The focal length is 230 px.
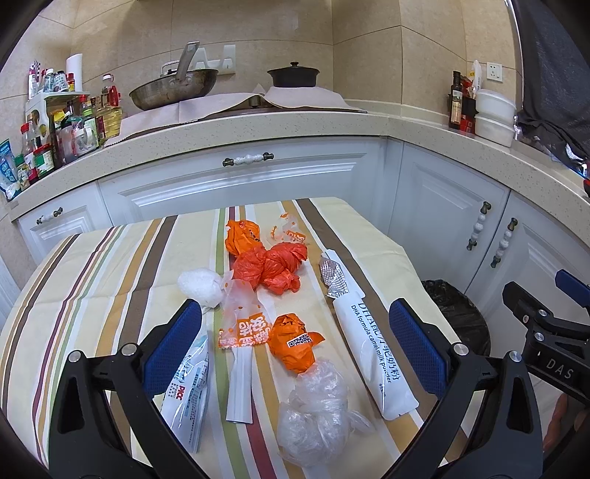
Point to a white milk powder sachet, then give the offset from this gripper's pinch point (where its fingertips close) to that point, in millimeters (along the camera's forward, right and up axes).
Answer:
[372, 354], offset (39, 67, -65)

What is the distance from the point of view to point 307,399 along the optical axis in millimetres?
130

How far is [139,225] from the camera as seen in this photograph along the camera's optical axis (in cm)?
41.3

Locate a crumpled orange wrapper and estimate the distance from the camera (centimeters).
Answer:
(295, 341), 17.1 centimeters

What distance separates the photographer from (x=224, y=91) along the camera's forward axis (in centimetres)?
81.9

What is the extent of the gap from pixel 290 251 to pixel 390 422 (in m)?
0.210

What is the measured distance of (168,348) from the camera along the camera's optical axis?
0.074 meters

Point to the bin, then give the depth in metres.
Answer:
[457,317], 0.433 metres

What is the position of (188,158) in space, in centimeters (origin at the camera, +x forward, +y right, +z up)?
(44.7, -24.0, 17.9)

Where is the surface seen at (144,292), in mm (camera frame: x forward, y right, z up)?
(253, -206, -74)

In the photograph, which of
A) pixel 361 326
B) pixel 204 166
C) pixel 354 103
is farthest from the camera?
pixel 354 103

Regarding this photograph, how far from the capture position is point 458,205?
0.429 metres

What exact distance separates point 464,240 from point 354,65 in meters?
0.838

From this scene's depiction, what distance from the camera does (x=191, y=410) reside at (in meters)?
0.130

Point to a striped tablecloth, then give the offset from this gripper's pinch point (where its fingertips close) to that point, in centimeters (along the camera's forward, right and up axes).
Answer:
(111, 273), offset (15.1, -30.5, -2.3)

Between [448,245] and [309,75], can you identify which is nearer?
[448,245]

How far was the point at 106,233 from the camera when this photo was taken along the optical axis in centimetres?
39.1

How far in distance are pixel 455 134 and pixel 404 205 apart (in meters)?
0.291

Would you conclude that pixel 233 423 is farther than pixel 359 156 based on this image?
No

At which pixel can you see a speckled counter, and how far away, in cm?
(295, 125), 48.0 cm

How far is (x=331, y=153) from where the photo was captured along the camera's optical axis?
56.8 centimetres

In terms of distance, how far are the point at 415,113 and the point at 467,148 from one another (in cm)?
39.2

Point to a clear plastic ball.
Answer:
(317, 409)
